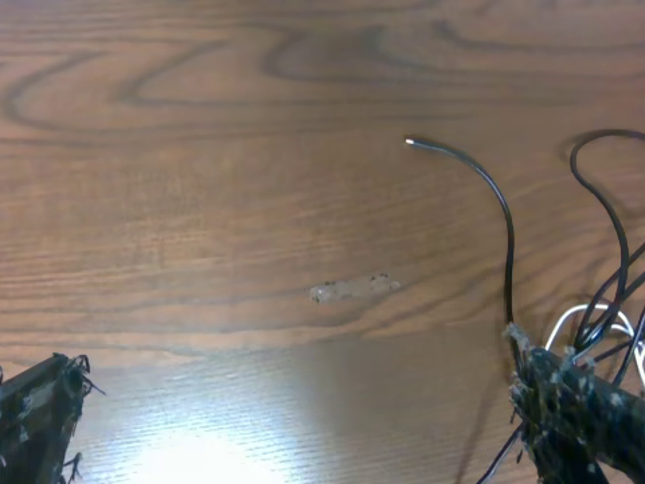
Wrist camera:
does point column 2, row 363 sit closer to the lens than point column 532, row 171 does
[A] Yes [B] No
A
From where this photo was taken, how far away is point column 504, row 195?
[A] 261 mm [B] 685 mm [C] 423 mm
C
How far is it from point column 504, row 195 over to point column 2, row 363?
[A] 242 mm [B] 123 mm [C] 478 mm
C
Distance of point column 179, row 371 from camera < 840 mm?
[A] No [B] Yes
B
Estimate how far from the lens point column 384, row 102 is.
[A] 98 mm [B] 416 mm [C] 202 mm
B
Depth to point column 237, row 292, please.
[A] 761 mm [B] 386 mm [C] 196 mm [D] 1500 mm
B
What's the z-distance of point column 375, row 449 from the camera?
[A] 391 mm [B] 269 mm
A
